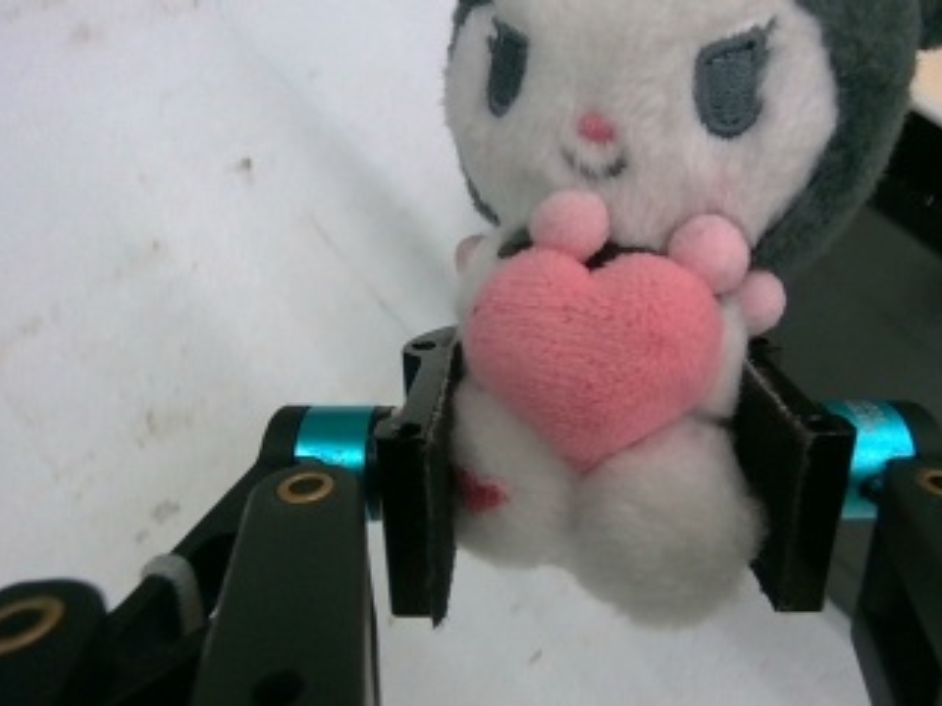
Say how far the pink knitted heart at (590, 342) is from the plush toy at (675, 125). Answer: approx. 2.7 cm
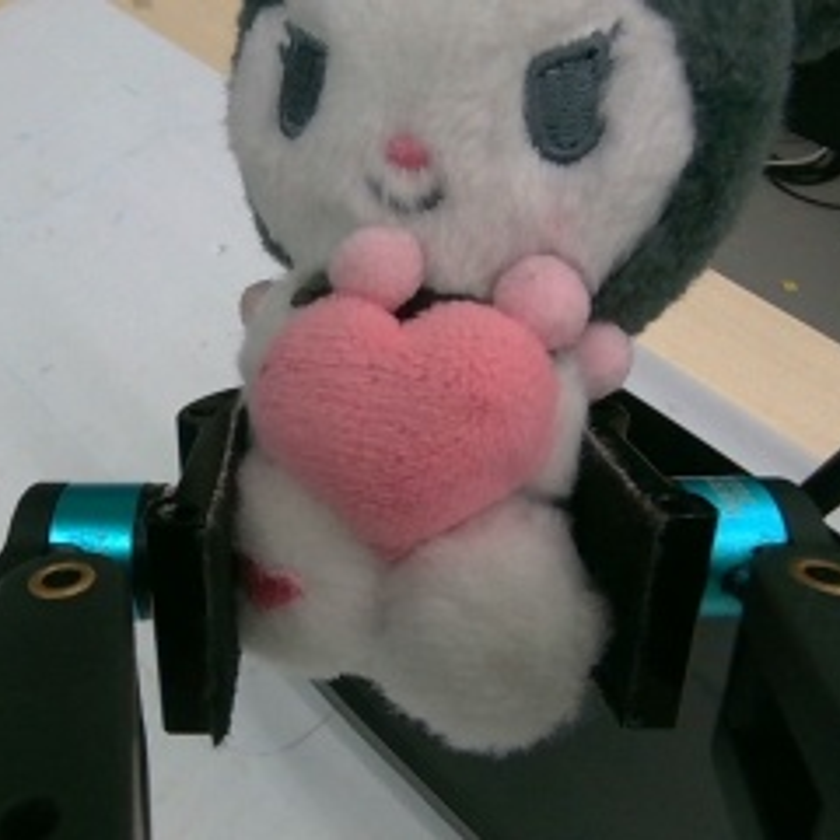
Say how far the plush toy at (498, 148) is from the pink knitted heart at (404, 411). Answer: approx. 2.7 cm
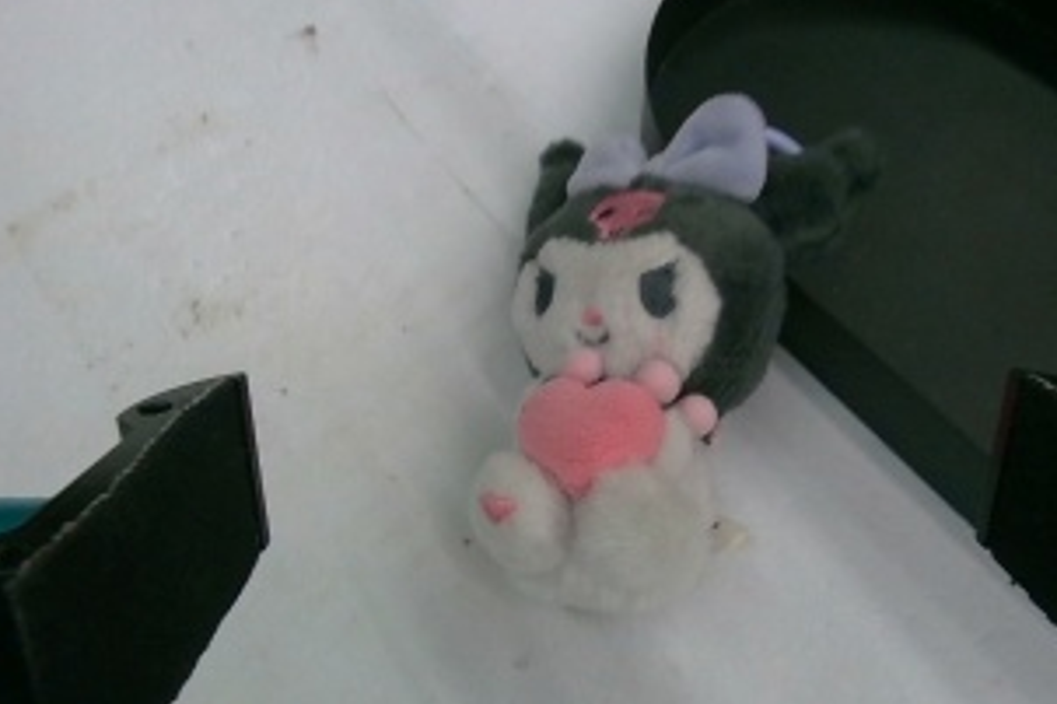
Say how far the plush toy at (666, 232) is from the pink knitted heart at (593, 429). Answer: approx. 4.7 cm
